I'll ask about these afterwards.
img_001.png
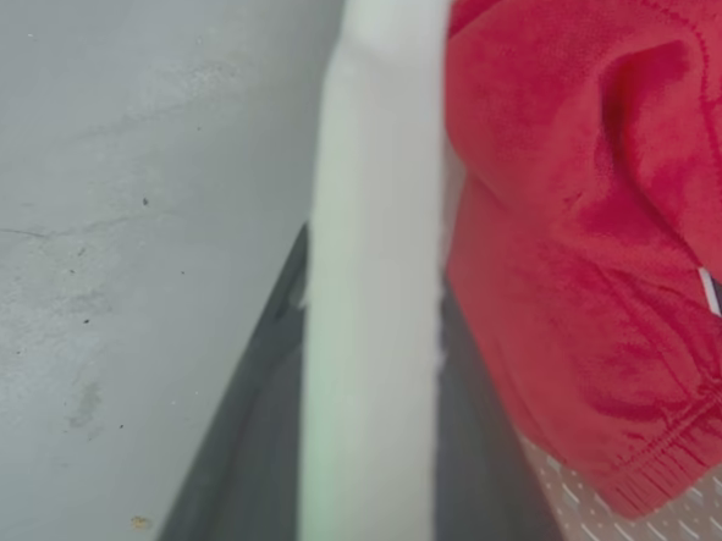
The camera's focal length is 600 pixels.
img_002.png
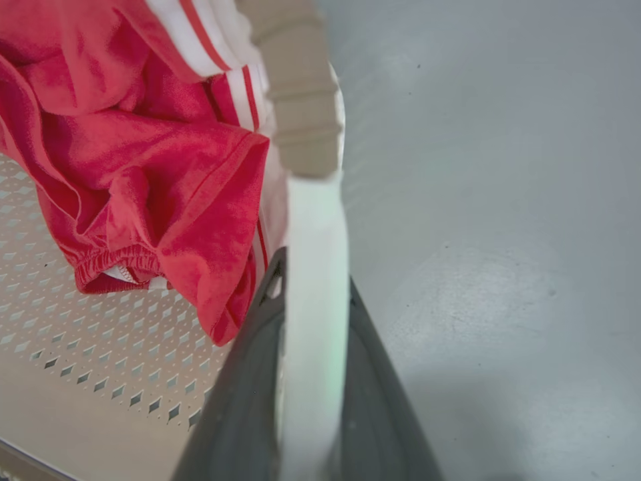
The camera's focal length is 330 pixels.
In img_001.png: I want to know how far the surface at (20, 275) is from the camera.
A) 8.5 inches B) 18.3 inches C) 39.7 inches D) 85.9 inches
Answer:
A
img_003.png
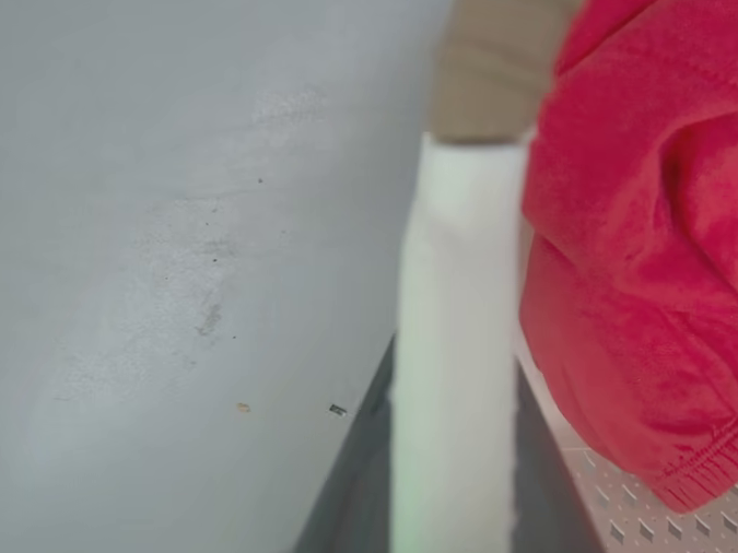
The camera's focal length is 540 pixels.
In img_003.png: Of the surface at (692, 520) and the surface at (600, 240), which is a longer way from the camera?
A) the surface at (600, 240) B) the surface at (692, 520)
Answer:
B
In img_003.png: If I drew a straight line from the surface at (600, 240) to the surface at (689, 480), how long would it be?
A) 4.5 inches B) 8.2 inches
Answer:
A
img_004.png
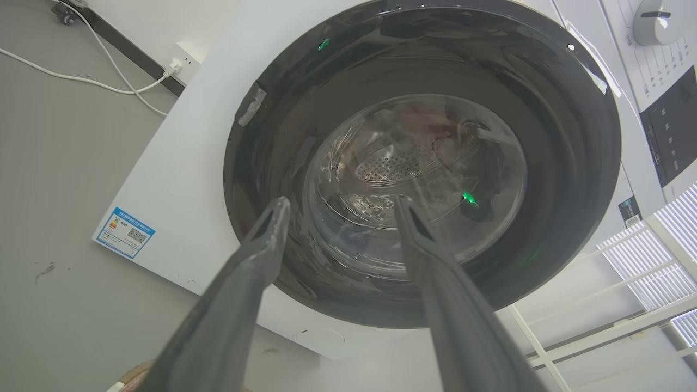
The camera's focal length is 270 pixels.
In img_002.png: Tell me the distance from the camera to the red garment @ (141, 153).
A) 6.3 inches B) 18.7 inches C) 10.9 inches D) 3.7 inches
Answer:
A
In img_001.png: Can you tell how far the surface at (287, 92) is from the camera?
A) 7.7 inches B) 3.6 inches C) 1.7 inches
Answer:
A
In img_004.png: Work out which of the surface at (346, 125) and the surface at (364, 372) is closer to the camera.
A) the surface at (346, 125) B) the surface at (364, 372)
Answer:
A
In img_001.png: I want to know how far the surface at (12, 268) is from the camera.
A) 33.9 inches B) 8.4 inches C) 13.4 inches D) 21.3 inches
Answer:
B
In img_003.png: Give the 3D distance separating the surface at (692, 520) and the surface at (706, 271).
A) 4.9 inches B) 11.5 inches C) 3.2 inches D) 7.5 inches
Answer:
A
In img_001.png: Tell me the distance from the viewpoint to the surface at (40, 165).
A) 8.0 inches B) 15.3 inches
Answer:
A
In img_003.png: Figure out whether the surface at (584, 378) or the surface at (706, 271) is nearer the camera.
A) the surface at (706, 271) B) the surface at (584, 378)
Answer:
A
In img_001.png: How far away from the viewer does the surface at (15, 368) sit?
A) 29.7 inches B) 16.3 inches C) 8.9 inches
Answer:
C
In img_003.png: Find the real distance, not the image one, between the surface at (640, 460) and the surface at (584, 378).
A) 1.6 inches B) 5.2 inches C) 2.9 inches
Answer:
A
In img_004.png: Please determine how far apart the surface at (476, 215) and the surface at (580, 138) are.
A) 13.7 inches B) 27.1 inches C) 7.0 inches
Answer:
C
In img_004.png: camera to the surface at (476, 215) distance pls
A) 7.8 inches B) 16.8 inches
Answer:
B
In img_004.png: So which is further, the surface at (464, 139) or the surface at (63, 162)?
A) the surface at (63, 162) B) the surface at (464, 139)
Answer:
A
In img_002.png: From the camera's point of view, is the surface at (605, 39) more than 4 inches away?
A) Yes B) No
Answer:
A
